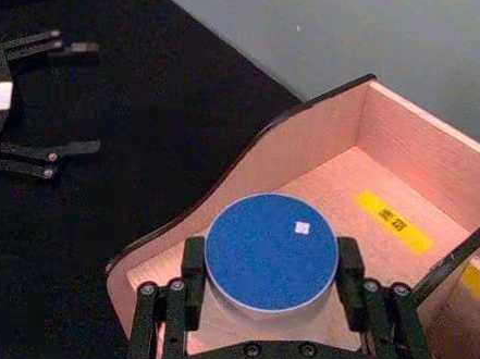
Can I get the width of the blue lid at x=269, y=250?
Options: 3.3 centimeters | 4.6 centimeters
4.6 centimeters
